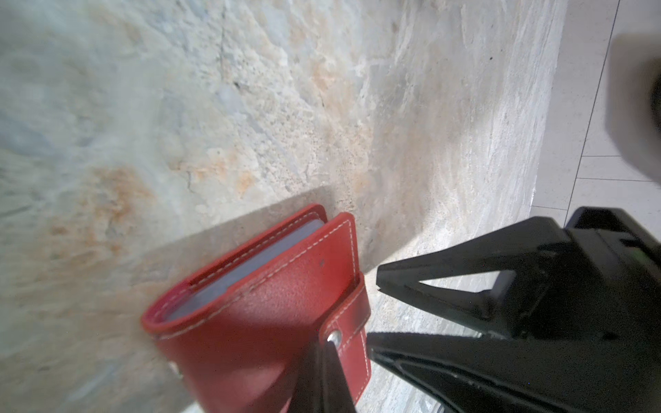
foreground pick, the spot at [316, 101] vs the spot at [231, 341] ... the spot at [231, 341]
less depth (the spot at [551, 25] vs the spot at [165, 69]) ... the spot at [165, 69]
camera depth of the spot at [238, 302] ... 7.1 cm
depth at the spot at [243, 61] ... 7.3 cm
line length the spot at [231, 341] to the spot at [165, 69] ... 7.4 cm
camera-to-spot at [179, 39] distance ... 6.1 cm
